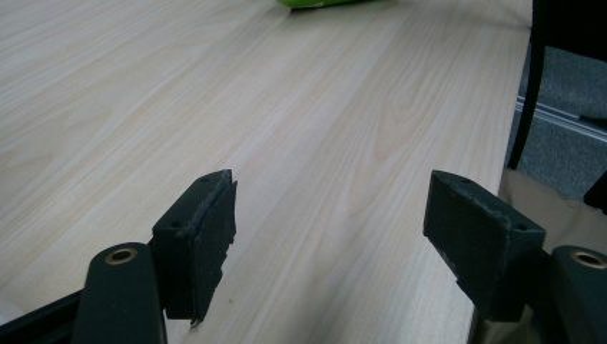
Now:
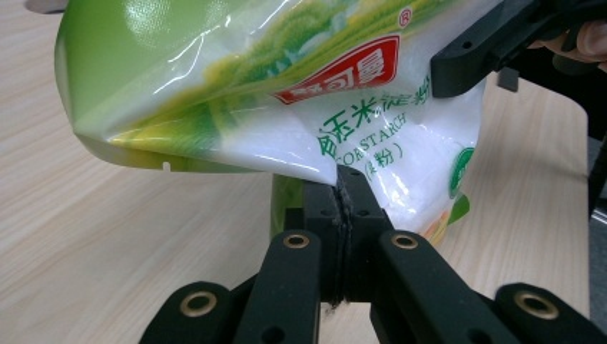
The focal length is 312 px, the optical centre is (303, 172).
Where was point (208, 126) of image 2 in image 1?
out of view
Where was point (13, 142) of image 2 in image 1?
[35, 26]
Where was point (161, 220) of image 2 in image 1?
[159, 65]
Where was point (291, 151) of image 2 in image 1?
out of view
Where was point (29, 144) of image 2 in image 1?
[48, 26]
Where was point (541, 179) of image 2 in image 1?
[487, 30]
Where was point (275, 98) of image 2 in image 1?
out of view
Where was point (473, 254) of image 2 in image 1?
[418, 76]
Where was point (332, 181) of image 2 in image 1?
out of view
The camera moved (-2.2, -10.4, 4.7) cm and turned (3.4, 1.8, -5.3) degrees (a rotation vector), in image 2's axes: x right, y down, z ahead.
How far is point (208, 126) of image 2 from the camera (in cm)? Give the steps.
Same point in image 1: out of view, so can't triangulate
Estimated depth ≈ 7.7 cm
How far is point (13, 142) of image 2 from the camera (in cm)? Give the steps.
Same point in image 1: (35, 26)
Lens distortion: small
Corrected for the turn = (35, 26) rotated by (-3.4, -1.8, 5.3) degrees = (39, 20)
Disparity in y = 20 - 142 = -122 px
Pixels from centre = 20 - 172 = -152 px
Depth = (focal length * move down - pixels from centre * move ahead) / disparity = (312 * (-10.4) - (-152) * 4.7) / (-122) = (-3244.8 - (-714.4)) / (-122) = -2530.4 / (-122) = 20.7 cm
